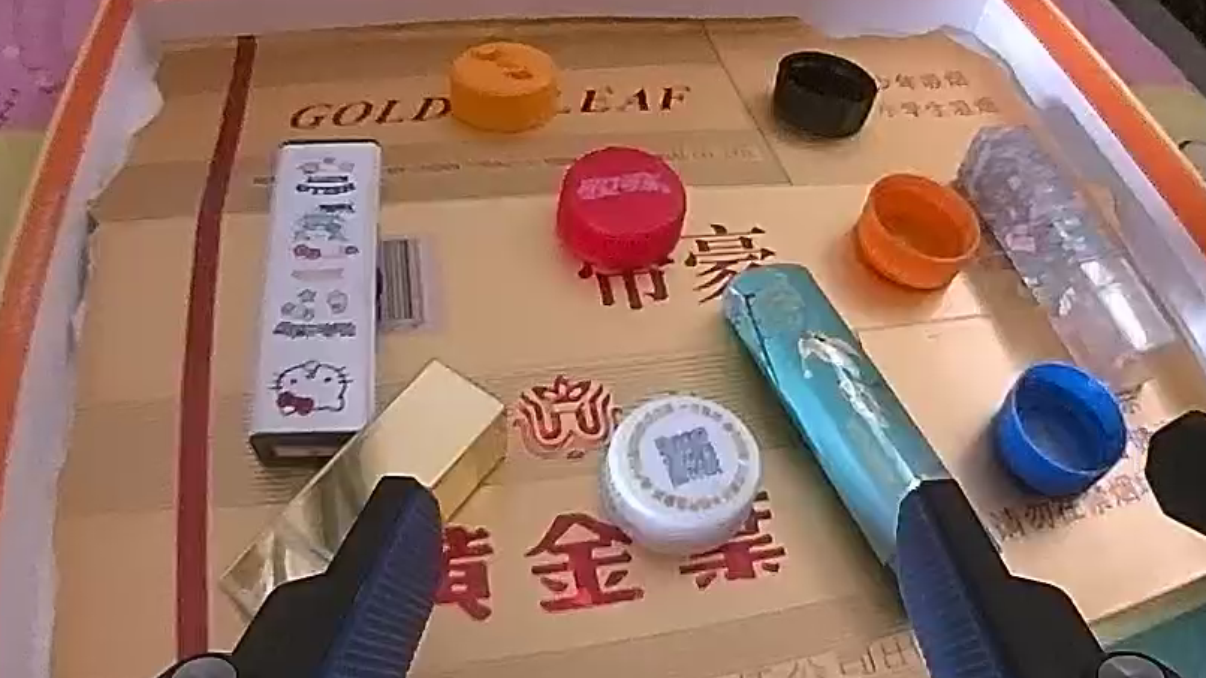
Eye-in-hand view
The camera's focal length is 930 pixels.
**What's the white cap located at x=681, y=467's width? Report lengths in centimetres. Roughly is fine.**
3

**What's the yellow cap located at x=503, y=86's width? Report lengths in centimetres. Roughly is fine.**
3

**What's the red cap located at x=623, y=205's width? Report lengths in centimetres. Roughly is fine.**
3

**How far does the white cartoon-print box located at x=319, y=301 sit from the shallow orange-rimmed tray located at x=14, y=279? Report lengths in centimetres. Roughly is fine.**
7

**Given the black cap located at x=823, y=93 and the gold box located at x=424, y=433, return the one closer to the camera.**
gold box

